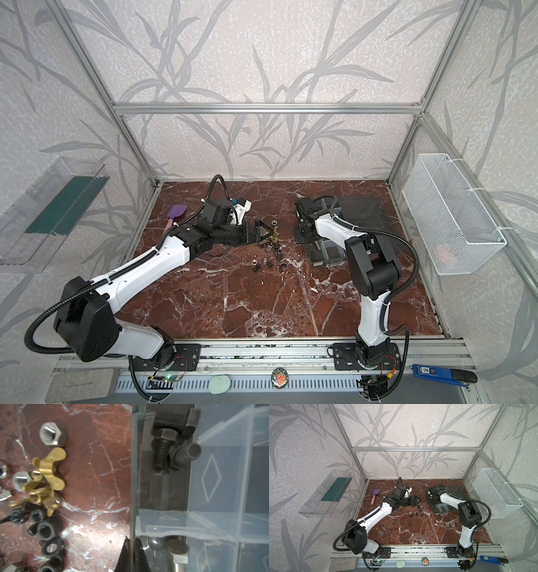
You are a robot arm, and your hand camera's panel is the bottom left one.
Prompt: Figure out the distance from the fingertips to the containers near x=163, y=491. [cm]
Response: 6.6 centimeters

